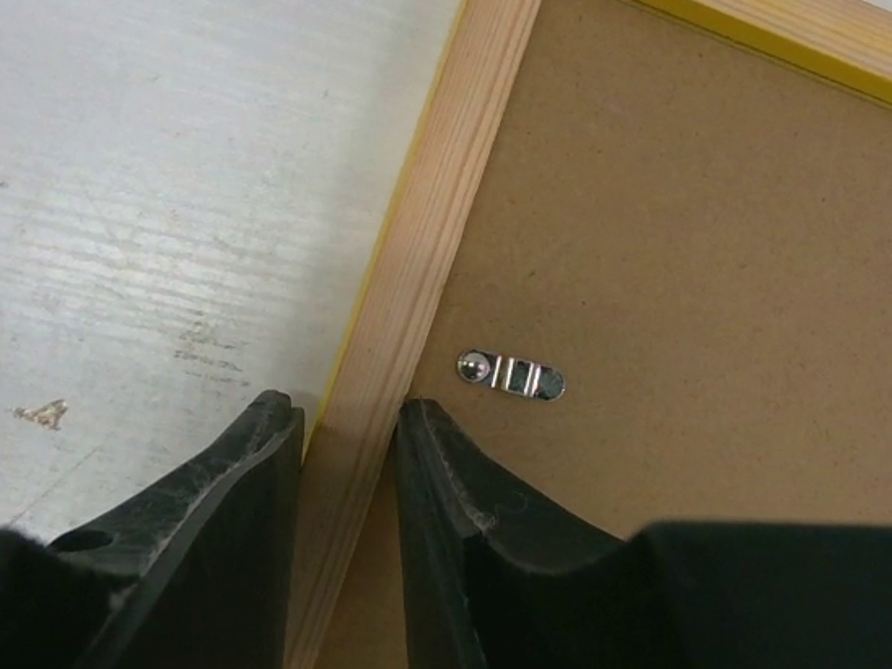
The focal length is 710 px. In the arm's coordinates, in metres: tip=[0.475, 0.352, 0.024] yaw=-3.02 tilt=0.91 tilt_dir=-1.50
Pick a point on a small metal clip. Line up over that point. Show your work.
Small metal clip: at (510, 375)
Spot straight below the gripper: (344, 407)
Gap right in the image ≈ 0.036 m
Gap up in the image ≈ 0.007 m
Image right, in the arm's axes = (cos(yaw), sin(yaw)) = (cos(-3.02), sin(-3.02)) = (-0.993, -0.121)
Image up, in the arm's axes = (-sin(yaw), cos(yaw)) = (0.121, -0.993)
Move = gap right × image right + gap up × image up = 0.036 × (-0.993, -0.121) + 0.007 × (0.121, -0.993) = (-0.035, -0.011) m
New position = tip + move = (0.475, 0.352) + (-0.035, -0.011) = (0.440, 0.341) m
Length of the move = √((-0.035)² + (-0.011)²) = 0.037 m
Lined up already (within 0.02 m)? 0.037 ≥ 0.02, so no
